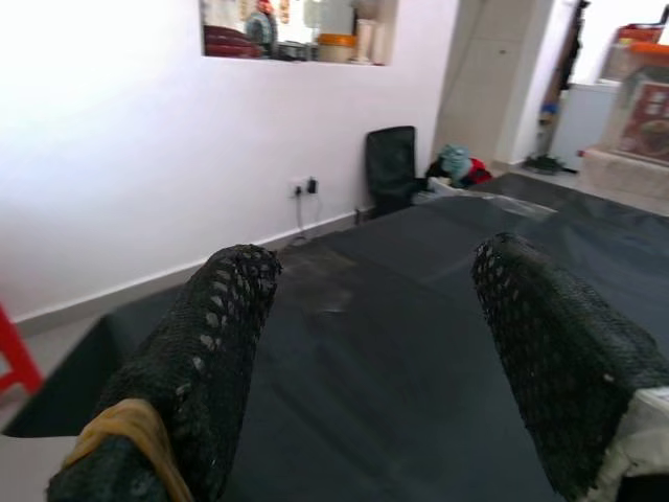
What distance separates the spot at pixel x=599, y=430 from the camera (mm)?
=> Around 60 mm.
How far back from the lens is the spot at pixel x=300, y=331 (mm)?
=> Estimated at 368 mm.
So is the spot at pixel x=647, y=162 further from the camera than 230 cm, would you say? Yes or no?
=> No
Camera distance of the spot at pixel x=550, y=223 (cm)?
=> The depth is 66.1 cm.
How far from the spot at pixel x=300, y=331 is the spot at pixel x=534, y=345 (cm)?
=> Best guess: 30.7 cm.
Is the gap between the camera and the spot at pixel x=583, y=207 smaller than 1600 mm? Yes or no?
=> Yes
